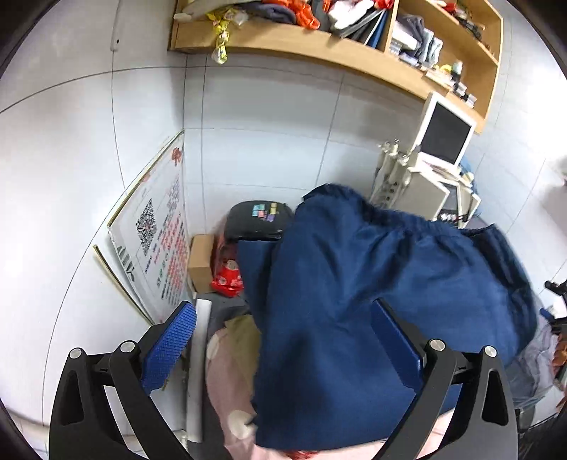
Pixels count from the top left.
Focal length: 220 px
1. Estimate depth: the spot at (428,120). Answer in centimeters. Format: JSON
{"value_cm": 60.4}
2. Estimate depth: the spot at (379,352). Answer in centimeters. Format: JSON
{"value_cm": 15.0}
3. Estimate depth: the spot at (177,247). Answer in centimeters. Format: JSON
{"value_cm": 86.0}
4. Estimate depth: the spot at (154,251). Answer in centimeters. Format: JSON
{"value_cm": 58.3}
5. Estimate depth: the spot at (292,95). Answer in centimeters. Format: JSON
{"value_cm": 81.1}
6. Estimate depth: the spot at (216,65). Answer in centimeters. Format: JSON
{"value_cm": 66.3}
